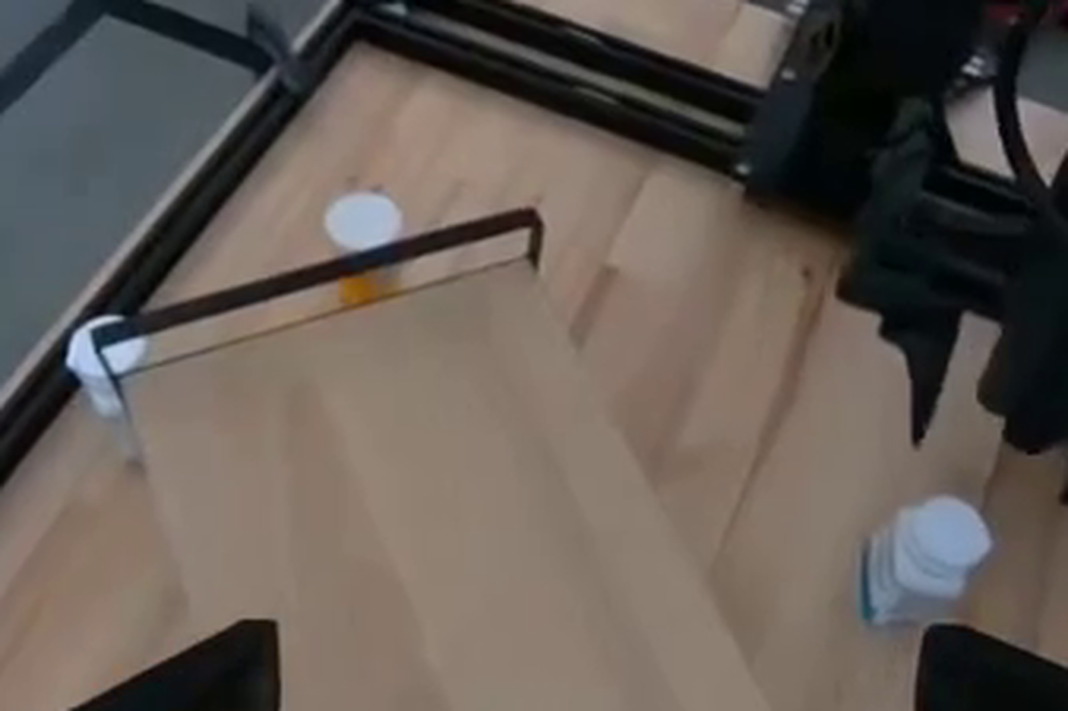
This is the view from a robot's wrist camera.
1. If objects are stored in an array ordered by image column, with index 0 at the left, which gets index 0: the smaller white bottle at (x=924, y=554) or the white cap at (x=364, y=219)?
the white cap
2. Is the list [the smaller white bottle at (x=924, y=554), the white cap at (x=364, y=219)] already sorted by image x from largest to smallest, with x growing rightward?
yes
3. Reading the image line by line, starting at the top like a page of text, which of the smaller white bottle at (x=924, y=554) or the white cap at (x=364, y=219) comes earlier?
the white cap
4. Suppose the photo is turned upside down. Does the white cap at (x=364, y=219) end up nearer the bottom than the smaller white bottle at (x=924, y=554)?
yes
